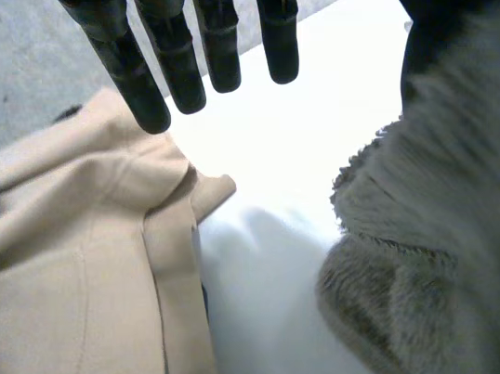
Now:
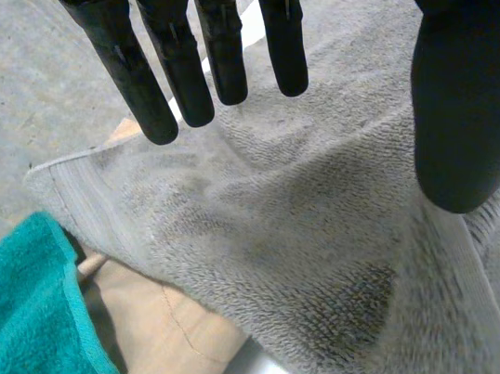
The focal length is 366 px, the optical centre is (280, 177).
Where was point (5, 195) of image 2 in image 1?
out of view
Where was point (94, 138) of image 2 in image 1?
[90, 95]
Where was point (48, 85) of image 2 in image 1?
[61, 19]
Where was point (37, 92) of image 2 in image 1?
[45, 22]
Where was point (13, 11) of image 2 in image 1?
out of view
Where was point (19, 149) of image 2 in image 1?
out of view
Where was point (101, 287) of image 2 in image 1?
out of view
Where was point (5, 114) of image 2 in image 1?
out of view
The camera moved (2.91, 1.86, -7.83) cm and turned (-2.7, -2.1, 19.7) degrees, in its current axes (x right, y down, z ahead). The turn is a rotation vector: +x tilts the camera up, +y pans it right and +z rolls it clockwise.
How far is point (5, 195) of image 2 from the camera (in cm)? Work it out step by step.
Match in image 1: out of view, so can't triangulate
Depth by eye ≈ 54.7 cm
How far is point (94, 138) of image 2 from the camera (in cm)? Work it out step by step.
Match in image 1: (90, 95)
Lens distortion: small
Corrected for the turn = (90, 95) rotated by (2.7, 2.1, -19.7) degrees = (86, 145)
Parallax in x = 86 − 94 = -8 px, too small to triangulate
Depth by eye ≈ 61.0 cm
